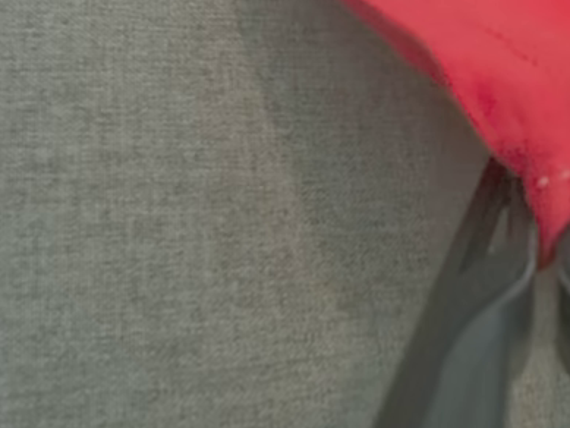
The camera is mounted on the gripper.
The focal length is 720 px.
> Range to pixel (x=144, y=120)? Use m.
0.158 metres
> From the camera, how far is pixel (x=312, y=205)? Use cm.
15.4 centimetres
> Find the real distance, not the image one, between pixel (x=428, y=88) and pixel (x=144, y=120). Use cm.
6.0 centimetres
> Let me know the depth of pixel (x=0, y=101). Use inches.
6.2 inches
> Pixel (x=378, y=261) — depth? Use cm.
15.2 centimetres
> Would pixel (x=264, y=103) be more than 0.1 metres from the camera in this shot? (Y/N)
Y
